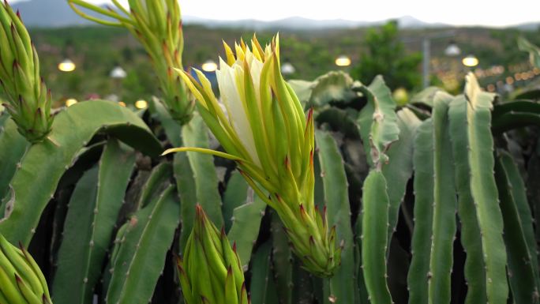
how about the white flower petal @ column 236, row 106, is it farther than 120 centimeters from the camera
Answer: nope
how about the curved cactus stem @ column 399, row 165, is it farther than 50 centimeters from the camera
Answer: yep
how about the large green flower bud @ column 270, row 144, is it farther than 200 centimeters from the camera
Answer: nope
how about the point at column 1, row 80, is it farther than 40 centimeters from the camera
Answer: yep
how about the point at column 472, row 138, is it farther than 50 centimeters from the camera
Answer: yep
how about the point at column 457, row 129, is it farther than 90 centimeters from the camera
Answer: yep
